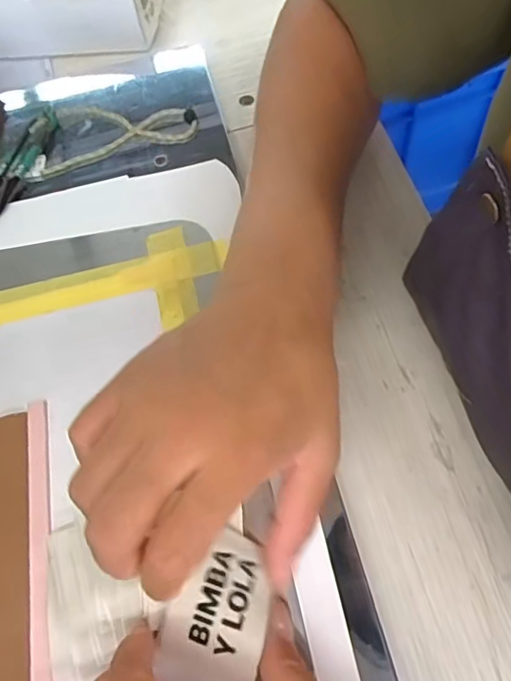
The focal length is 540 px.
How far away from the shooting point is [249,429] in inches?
8.20

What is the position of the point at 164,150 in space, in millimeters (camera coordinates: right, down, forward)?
(-66, -136, 382)

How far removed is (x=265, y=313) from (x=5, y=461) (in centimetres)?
16.6

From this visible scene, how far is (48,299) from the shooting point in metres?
0.332

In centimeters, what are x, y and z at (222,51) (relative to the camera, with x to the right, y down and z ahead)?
(-2.8, -24.8, 45.2)

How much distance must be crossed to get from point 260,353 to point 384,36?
0.604 feet

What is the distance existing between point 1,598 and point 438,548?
210 mm

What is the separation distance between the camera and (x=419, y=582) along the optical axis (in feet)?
0.858

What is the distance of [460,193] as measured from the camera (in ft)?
0.690

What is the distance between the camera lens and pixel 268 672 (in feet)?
0.697

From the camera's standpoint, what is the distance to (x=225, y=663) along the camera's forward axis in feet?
0.725

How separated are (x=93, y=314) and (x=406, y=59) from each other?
225 mm

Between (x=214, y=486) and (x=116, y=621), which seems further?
(x=116, y=621)

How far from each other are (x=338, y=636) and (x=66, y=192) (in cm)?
31.7

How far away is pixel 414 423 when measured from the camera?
293 mm

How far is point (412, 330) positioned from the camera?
1.039 feet

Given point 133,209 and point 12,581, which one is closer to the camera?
point 12,581

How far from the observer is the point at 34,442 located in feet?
0.955

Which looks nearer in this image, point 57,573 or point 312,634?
point 312,634

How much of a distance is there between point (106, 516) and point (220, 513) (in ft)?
0.134

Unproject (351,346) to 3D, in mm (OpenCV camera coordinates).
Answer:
(57, 3, 317)

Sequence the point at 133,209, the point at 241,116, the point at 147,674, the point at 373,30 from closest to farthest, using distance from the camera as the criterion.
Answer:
1. the point at 147,674
2. the point at 373,30
3. the point at 133,209
4. the point at 241,116

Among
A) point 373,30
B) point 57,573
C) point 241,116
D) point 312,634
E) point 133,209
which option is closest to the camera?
point 312,634
